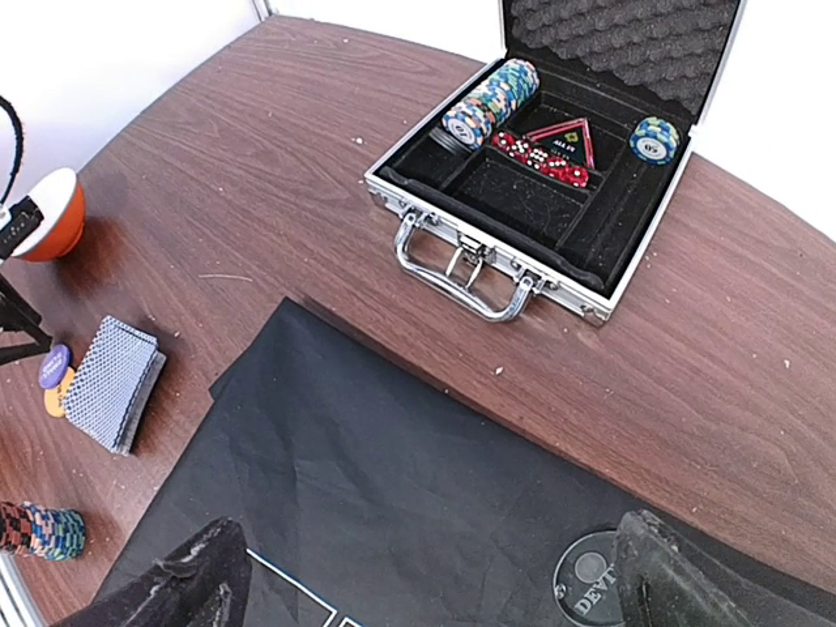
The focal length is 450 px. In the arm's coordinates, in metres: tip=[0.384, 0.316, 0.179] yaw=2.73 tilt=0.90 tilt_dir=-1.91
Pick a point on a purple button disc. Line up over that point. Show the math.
Purple button disc: at (56, 362)
Spot straight below the gripper: (460, 535)
Offset right in the image ≈ -0.363 m
Offset up in the image ≈ 0.116 m
Image right, in the arm's axes = (cos(yaw), sin(yaw)) = (cos(2.73), sin(2.73)) = (-0.916, 0.400)
Image up, in the arm's axes = (-sin(yaw), cos(yaw)) = (-0.400, -0.916)
Move = offset right · image right + offset up · image up = -0.363 · (-0.916, 0.400) + 0.116 · (-0.400, -0.916) = (0.286, -0.251) m
Goal = tip + move = (0.384, 0.316) + (0.286, -0.251) = (0.670, 0.065) m
Length of the move = √(0.286² + (-0.251)²) = 0.381 m
Lined up before moving (within 0.02 m)? 0.381 ≥ 0.02, so no
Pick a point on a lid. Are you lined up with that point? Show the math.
Lid: at (651, 51)
Spot straight below the gripper: (460, 535)
Offset right in the image ≈ 0.183 m
Offset up in the image ≈ 0.324 m
Image right, in the arm's axes = (cos(yaw), sin(yaw)) = (cos(2.73), sin(2.73)) = (-0.916, 0.400)
Image up, in the arm's axes = (-sin(yaw), cos(yaw)) = (-0.400, -0.916)
Move = offset right · image right + offset up · image up = 0.183 · (-0.916, 0.400) + 0.324 · (-0.400, -0.916) = (-0.297, -0.224) m
Goal = tip + move = (0.384, 0.316) + (-0.297, -0.224) = (0.087, 0.092) m
Length of the move = √((-0.297)² + (-0.224)²) = 0.372 m
Lined up (within 0.02 m)? 0.372 ≥ 0.02, so no
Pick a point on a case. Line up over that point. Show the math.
Case: at (617, 62)
Spot straight below the gripper: (460, 535)
Offset right in the image ≈ 0.163 m
Offset up in the image ≈ 0.344 m
Image right, in the arm's axes = (cos(yaw), sin(yaw)) = (cos(2.73), sin(2.73)) = (-0.916, 0.400)
Image up, in the arm's axes = (-sin(yaw), cos(yaw)) = (-0.400, -0.916)
Move = offset right · image right + offset up · image up = 0.163 · (-0.916, 0.400) + 0.344 · (-0.400, -0.916) = (-0.287, -0.250) m
Goal = tip + move = (0.384, 0.316) + (-0.287, -0.250) = (0.097, 0.066) m
Length of the move = √((-0.287)² + (-0.250)²) = 0.381 m
Lined up before moving (within 0.02 m)? 0.381 ≥ 0.02, so no
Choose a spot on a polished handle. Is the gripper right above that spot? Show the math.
Polished handle: at (439, 280)
Spot straight below the gripper: (460, 535)
Offset right in the image ≈ -0.007 m
Offset up in the image ≈ 0.167 m
Image right, in the arm's axes = (cos(yaw), sin(yaw)) = (cos(2.73), sin(2.73)) = (-0.916, 0.400)
Image up, in the arm's axes = (-sin(yaw), cos(yaw)) = (-0.400, -0.916)
Move = offset right · image right + offset up · image up = -0.007 · (-0.916, 0.400) + 0.167 · (-0.400, -0.916) = (-0.060, -0.156) m
Goal = tip + move = (0.384, 0.316) + (-0.060, -0.156) = (0.324, 0.160) m
Length of the move = √((-0.060)² + (-0.156)²) = 0.167 m
Lined up (within 0.02 m)? 0.167 ≥ 0.02, so no
